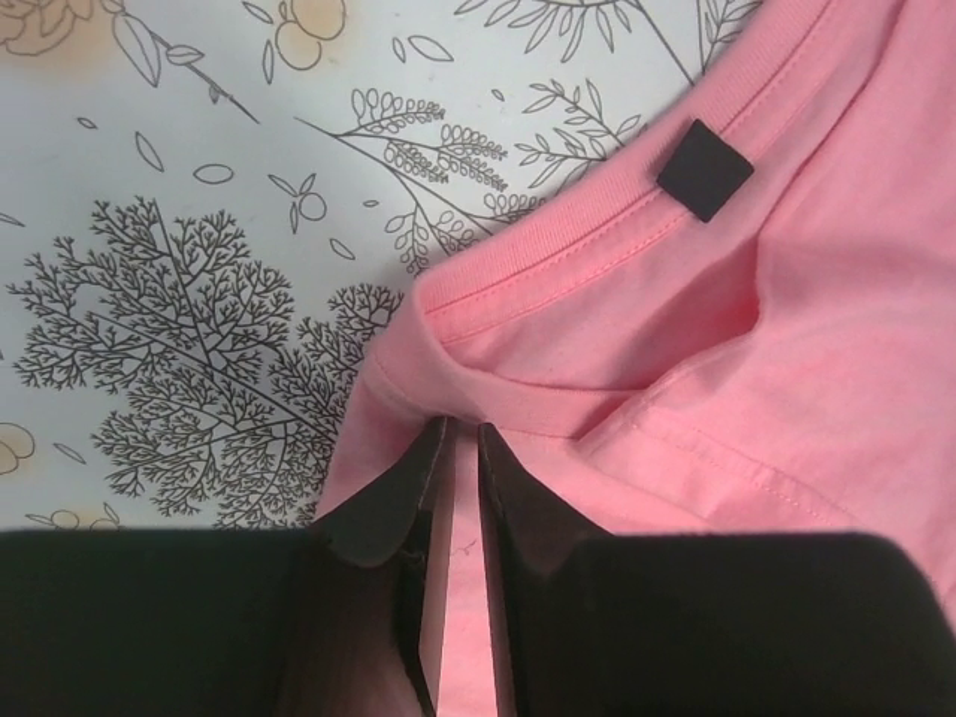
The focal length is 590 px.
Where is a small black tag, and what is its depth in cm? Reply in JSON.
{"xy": [705, 171], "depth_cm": 13.4}
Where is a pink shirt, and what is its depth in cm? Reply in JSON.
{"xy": [741, 372], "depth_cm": 16.2}
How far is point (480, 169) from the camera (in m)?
0.13
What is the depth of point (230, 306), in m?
0.13
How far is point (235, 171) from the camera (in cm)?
11.8
